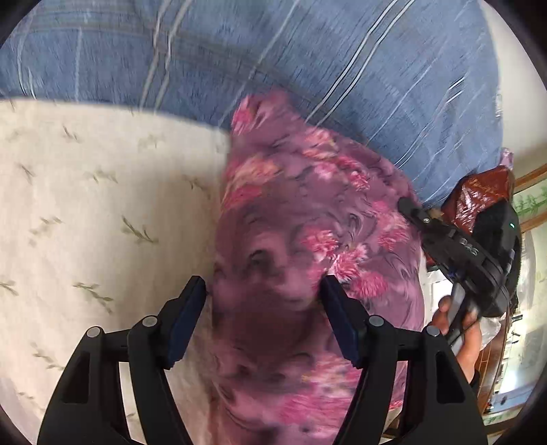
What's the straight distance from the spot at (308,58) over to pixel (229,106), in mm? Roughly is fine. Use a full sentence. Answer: Pixel (229,106) lies at a distance from the spot at (308,58) of about 87 mm.
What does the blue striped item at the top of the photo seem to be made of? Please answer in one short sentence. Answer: It seems to be made of woven fabric.
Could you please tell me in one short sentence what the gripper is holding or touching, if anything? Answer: The gripper seems to be touching a purple cloth with a pink floral pattern.
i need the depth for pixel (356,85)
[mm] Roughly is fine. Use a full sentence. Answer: The depth of pixel (356,85) is 168 mm.
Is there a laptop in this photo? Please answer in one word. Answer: No
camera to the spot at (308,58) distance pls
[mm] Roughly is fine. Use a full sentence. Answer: Relative to the camera, the spot at (308,58) sits at a depth of 139 mm.
